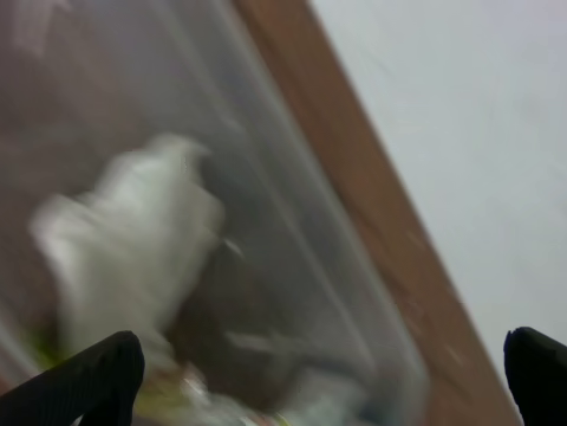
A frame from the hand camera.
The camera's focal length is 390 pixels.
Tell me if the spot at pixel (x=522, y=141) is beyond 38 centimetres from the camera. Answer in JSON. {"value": false}
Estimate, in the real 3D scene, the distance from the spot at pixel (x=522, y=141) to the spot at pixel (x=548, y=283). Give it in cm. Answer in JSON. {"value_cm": 14.8}
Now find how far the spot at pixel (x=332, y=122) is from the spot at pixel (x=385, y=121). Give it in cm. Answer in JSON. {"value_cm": 5.8}
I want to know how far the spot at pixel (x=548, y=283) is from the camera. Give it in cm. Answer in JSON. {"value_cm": 34.3}
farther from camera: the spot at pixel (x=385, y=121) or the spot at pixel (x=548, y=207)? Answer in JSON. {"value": "spot at pixel (x=385, y=121)"}
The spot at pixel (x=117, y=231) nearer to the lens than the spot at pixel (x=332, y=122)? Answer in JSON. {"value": true}
